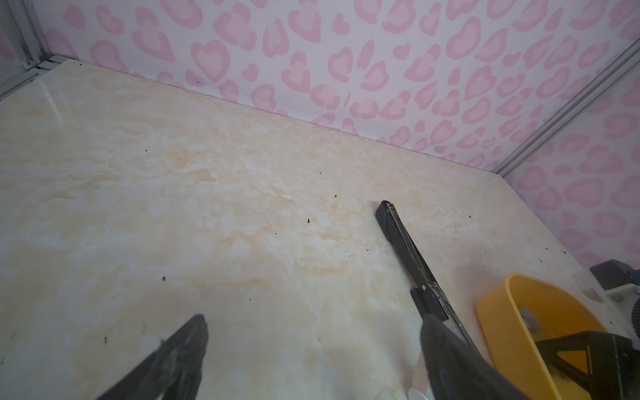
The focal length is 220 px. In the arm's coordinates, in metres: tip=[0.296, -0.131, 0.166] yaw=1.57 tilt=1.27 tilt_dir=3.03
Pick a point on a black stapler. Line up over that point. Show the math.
Black stapler: pixel (405, 246)
Spot straight below the gripper: (250, 388)
Offset right in the picture ~ 0.199 m
Offset up in the picture ~ 0.161 m
Picture right, in the arm's axes = (cos(yaw), sin(yaw)) = (cos(1.57), sin(1.57)) = (0.001, 1.000)
Picture up, in the arm's axes = (-sin(yaw), cos(yaw)) = (-1.000, 0.001)
Move = offset right * picture right + offset up * picture up = 0.199 * (0.001, 1.000) + 0.161 * (-1.000, 0.001) = (-0.161, 0.199) m
Goal = tip + move = (0.296, -0.131) + (-0.161, 0.199) = (0.135, 0.068) m
Distance to move = sqrt((-0.161)**2 + 0.199**2) = 0.256 m
Lined up to begin with (within 0.02 m)? 0.256 >= 0.02, so no
